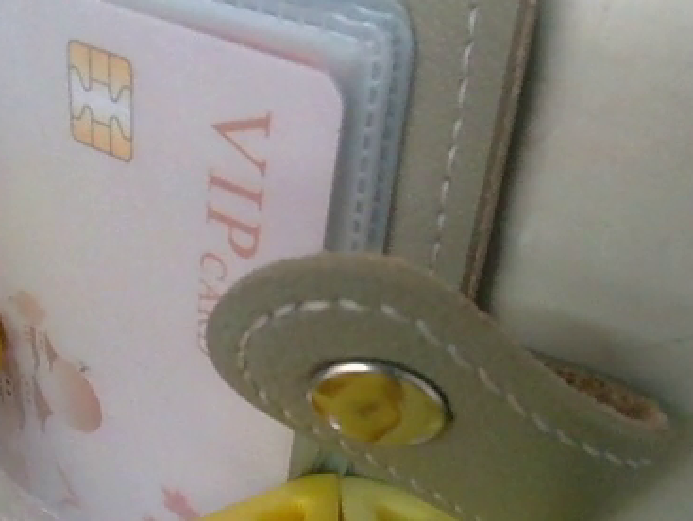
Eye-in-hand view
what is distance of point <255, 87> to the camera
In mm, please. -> Approximately 63 millimeters.
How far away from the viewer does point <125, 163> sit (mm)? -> Approximately 77 millimeters.
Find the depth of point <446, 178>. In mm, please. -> Approximately 62 millimeters.
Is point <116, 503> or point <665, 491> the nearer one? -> Point <665, 491>.
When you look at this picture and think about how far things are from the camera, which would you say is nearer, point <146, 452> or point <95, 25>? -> Point <95, 25>.
